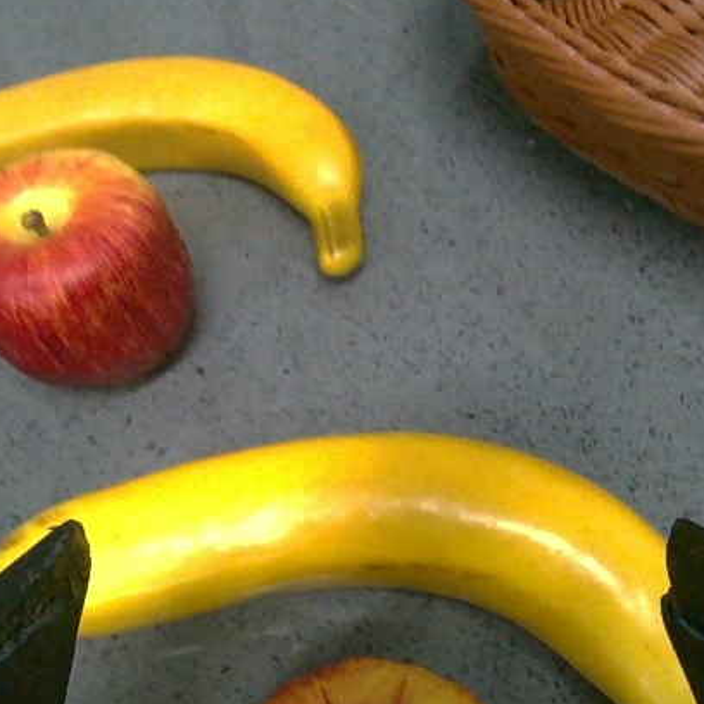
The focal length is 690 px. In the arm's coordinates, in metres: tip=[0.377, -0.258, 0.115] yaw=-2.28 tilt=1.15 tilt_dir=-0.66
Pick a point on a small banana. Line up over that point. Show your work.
Small banana: at (163, 111)
Going straight down, the gripper lands at: (369, 679)
Offset right in the image ≈ -0.070 m
Offset up in the image ≈ 0.197 m
Image right, in the arm's axes = (cos(yaw), sin(yaw)) = (cos(-2.28), sin(-2.28)) = (-0.651, -0.759)
Image up, in the arm's axes = (-sin(yaw), cos(yaw)) = (0.759, -0.651)
Move = offset right * image right + offset up * image up = -0.070 * (-0.651, -0.759) + 0.197 * (0.759, -0.651) = (0.195, -0.075) m
New position = tip + move = (0.377, -0.258) + (0.195, -0.075) = (0.572, -0.333) m
Length of the move = sqrt(0.195^2 + (-0.075)^2) = 0.209 m
Lined up already (within 0.02 m)? 0.209 >= 0.02, so no
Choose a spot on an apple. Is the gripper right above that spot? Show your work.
Apple: at (68, 264)
Going straight down, the gripper lands at: (369, 679)
Offset right in the image ≈ -0.075 m
Offset up in the image ≈ 0.091 m
Image right, in the arm's axes = (cos(yaw), sin(yaw)) = (cos(-2.28), sin(-2.28)) = (-0.651, -0.759)
Image up, in the arm's axes = (-sin(yaw), cos(yaw)) = (0.759, -0.651)
Move = offset right * image right + offset up * image up = -0.075 * (-0.651, -0.759) + 0.091 * (0.759, -0.651) = (0.118, -0.002) m
New position = tip + move = (0.377, -0.258) + (0.118, -0.002) = (0.495, -0.260) m
Length of the move = sqrt(0.118^2 + (-0.002)^2) = 0.118 m
Lined up (within 0.02 m)? 0.118 >= 0.02, so no
